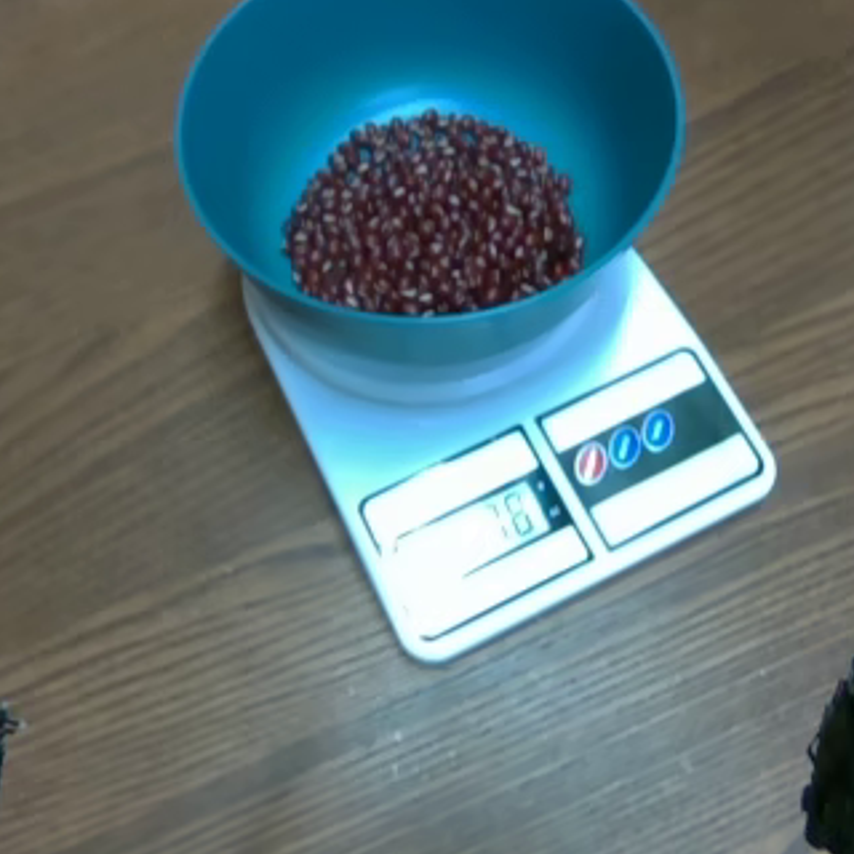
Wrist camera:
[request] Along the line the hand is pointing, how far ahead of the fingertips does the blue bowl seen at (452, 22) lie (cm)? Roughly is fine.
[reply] ~30 centimetres.
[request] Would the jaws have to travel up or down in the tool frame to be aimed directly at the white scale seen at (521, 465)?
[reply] Down.
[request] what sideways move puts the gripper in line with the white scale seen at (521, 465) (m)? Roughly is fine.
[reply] 0.04 metres to the right.
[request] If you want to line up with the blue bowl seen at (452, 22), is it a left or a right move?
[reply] Right.
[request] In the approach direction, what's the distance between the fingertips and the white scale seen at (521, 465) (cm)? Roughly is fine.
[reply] ~20 centimetres.
